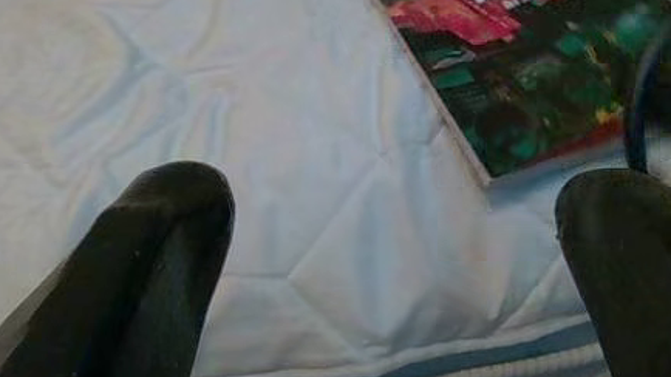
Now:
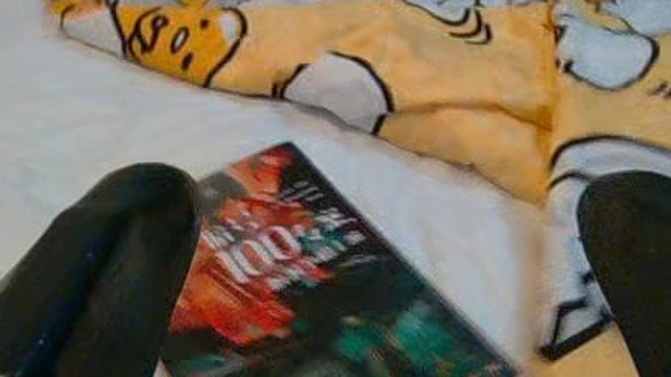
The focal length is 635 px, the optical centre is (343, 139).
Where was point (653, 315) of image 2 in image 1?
on the gripper
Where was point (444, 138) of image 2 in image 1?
out of view
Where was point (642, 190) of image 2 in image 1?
on the gripper
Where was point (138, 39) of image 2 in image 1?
out of view
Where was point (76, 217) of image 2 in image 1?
on the gripper
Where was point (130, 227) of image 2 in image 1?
on the gripper
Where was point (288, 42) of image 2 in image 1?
out of view
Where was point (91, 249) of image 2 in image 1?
on the gripper
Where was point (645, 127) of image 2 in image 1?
out of view
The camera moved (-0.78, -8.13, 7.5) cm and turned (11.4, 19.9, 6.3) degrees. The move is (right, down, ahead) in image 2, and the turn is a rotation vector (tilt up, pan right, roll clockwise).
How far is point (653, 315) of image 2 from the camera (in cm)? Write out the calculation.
Match in image 1: it moves with the camera, so can't triangulate
Depth ≈ 8.5 cm
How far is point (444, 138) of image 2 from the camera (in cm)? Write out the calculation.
Match in image 1: out of view, so can't triangulate
Depth ≈ 43.4 cm
